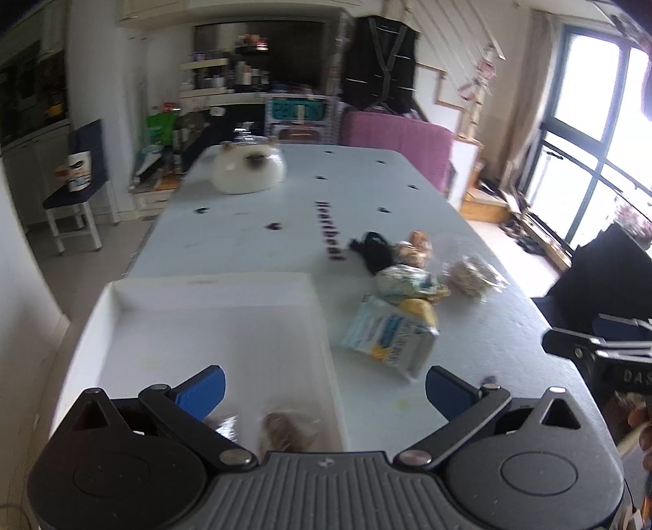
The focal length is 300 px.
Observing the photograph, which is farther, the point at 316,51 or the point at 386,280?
the point at 316,51

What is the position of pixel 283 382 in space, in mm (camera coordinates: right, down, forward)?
(-44, 89, 312)

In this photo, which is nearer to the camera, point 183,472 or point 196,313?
point 183,472

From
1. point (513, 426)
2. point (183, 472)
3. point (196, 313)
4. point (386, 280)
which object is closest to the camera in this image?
point (183, 472)

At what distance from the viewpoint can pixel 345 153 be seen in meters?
0.942

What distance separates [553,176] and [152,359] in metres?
3.029

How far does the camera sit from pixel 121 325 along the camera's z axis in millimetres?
339

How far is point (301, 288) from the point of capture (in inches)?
14.92

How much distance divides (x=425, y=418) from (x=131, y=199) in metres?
2.282

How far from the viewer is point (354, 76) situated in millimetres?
1468

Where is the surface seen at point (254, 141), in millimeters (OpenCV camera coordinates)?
(-164, -360, 622)

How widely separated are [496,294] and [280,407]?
401mm

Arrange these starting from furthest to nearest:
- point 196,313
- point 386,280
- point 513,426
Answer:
1. point 386,280
2. point 196,313
3. point 513,426

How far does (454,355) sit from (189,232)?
487 mm

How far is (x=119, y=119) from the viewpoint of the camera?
4.563 feet

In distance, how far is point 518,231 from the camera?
7.534ft

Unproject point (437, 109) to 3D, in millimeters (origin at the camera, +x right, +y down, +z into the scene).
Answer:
(769, -1294, 1698)

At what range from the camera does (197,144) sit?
1753mm

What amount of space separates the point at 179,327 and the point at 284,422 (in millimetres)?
184

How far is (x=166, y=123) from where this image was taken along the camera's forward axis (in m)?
1.727

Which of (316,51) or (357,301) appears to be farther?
(316,51)

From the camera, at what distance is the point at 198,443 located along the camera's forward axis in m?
0.063

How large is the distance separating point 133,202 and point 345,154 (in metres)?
1.716
